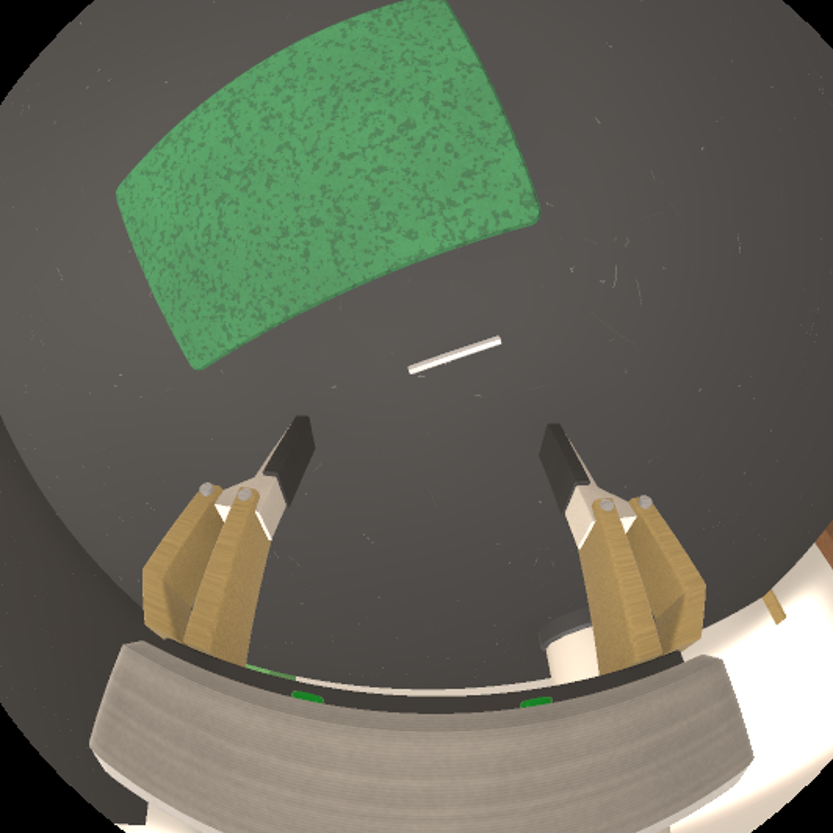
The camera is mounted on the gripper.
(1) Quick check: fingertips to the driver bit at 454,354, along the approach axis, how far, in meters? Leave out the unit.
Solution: 0.007
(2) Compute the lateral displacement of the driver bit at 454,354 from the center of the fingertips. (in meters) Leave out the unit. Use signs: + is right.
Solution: 0.010
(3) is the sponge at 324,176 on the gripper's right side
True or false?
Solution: False.
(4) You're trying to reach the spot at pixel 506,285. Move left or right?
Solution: right
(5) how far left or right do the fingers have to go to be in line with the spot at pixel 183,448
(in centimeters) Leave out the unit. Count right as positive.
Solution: -13.7
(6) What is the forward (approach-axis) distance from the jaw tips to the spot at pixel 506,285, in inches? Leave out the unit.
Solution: 0.4
